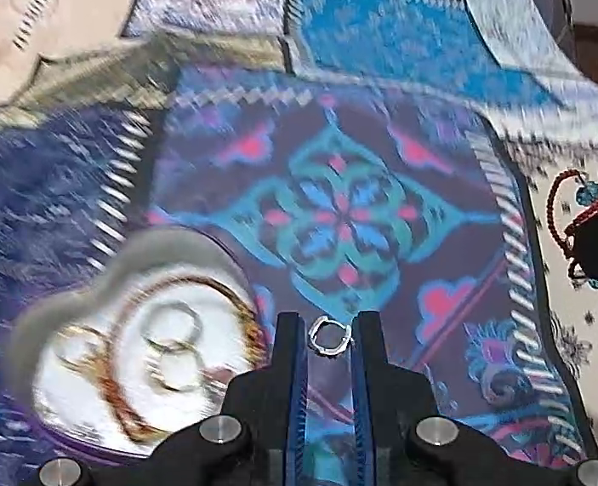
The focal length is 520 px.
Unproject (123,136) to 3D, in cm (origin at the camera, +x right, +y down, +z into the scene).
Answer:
(-9.8, -5.8, 27.6)

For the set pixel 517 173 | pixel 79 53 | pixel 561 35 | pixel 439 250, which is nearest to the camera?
pixel 439 250

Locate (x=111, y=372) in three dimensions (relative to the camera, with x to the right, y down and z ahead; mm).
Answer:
(-68, 47, 177)

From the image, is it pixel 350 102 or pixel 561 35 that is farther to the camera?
pixel 561 35

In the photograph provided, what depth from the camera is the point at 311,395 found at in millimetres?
204

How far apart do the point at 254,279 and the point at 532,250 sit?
14.4 cm

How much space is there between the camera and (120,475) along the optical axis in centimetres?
7.5

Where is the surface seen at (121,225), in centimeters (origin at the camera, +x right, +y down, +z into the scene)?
(-8.5, -0.7, 24.1)

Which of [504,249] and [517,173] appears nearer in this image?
[504,249]

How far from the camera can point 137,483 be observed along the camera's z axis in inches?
2.84

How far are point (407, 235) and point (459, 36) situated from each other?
400 millimetres

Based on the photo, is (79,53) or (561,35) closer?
(79,53)

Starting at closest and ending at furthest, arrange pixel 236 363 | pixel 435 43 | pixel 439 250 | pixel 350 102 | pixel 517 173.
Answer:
1. pixel 236 363
2. pixel 439 250
3. pixel 517 173
4. pixel 350 102
5. pixel 435 43

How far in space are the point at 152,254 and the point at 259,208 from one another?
62 millimetres

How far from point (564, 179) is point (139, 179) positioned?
240 mm

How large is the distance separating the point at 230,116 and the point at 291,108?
1.41 inches

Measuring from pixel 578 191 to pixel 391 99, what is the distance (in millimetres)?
132

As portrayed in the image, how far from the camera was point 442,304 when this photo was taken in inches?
9.24

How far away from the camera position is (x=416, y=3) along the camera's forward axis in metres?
0.572

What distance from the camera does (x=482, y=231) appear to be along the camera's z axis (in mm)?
253

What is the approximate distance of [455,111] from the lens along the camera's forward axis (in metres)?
0.322

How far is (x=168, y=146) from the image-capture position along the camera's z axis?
0.270m

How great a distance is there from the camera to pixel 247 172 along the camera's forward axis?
0.263 m
